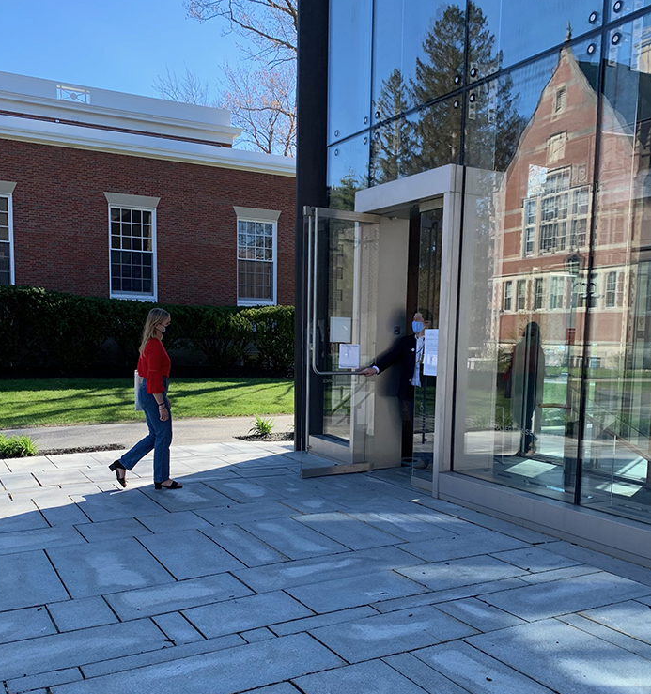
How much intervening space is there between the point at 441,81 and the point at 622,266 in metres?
2.93

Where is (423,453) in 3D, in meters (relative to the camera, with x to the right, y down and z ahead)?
(1.05, 1.14, 7.03)

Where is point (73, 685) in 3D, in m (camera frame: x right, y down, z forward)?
(-1.17, 1.57, 3.10)

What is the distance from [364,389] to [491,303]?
86.6 inches

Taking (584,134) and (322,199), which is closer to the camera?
(584,134)

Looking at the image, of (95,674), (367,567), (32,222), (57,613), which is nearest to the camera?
(95,674)

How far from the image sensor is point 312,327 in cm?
771

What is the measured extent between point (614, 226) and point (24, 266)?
1619cm

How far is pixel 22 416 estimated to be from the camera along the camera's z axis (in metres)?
11.2

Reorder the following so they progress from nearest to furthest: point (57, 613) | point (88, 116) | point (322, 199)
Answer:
point (57, 613) < point (322, 199) < point (88, 116)

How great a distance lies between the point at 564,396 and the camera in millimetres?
5475

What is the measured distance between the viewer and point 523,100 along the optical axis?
5.82 m

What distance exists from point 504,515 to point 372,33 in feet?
18.8

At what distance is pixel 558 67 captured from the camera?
17.9ft

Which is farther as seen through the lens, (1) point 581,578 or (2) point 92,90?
(2) point 92,90

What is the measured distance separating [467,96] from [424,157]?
2.75ft

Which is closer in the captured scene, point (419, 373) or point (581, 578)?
point (581, 578)

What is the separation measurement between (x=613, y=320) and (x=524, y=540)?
1889mm

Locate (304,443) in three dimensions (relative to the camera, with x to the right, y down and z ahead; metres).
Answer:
(-0.28, 1.31, 8.91)

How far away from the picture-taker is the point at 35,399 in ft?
41.4

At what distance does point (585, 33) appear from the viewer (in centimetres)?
519

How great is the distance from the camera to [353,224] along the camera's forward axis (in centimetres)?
783

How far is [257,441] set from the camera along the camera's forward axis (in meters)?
9.94
